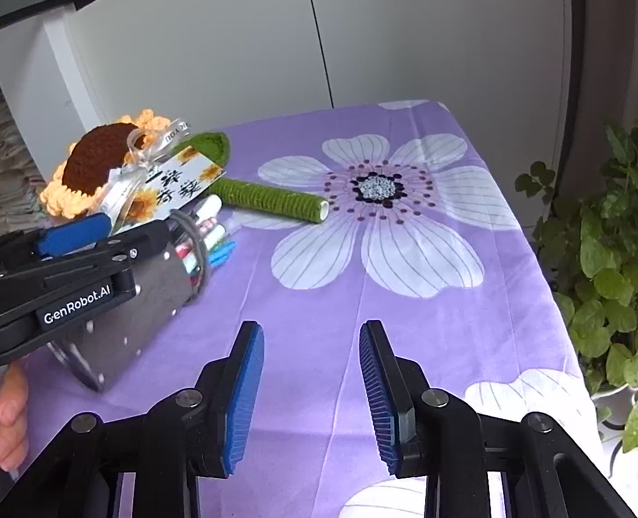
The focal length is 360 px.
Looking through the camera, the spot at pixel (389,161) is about 34.6 cm away.
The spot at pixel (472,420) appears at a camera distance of 7.1 cm.
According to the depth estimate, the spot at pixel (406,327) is 20.8 cm from the camera.
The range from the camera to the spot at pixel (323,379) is 19.3 cm.
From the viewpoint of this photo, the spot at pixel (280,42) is 58.5 cm away.
